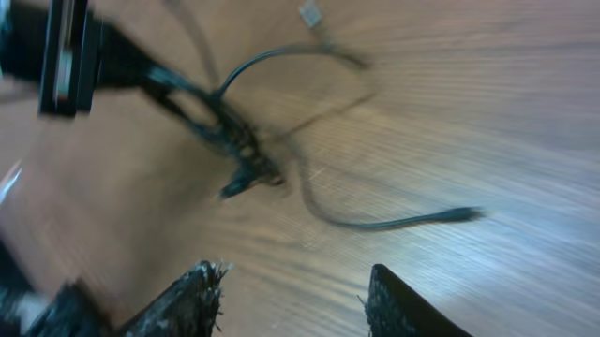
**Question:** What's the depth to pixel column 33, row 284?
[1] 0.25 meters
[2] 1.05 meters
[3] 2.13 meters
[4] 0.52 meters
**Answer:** [4]

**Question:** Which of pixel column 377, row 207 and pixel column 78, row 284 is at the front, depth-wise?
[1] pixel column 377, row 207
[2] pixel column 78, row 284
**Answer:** [1]

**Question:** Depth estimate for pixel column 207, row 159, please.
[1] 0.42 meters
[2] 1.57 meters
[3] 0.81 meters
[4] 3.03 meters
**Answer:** [1]

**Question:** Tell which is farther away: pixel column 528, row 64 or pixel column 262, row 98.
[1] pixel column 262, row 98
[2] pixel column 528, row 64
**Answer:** [1]

